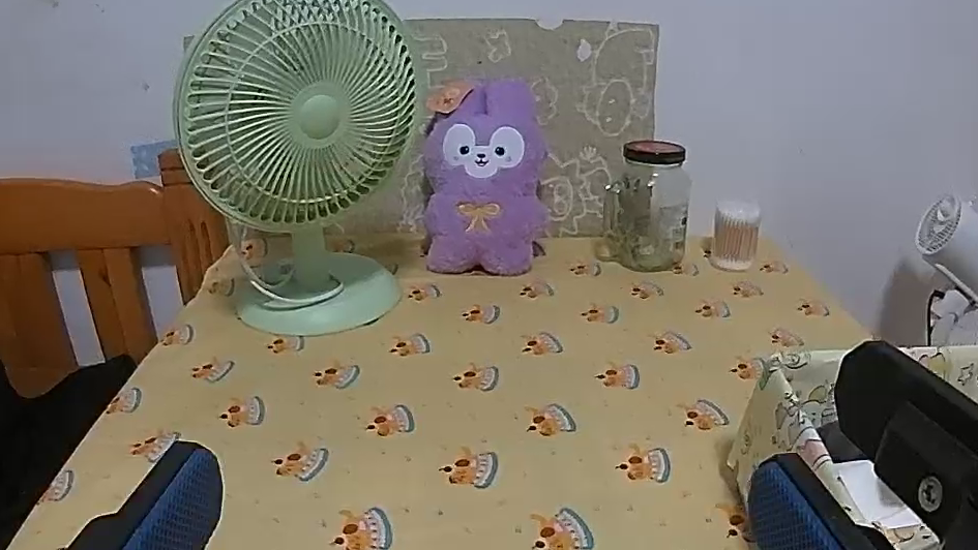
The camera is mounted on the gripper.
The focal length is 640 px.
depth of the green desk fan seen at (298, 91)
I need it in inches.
The camera sees the green desk fan seen at (298, 91) at a depth of 18.9 in.
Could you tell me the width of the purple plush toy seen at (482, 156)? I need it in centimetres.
The estimated width of the purple plush toy seen at (482, 156) is 12.7 cm.
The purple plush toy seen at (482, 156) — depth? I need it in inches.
The purple plush toy seen at (482, 156) sits 27.8 in from the camera.
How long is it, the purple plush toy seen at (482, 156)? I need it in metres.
In real life, the purple plush toy seen at (482, 156) is about 0.222 m long.
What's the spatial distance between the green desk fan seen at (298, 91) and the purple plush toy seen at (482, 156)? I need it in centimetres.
Going straight from the green desk fan seen at (298, 91) to the purple plush toy seen at (482, 156) covers 27.0 cm.
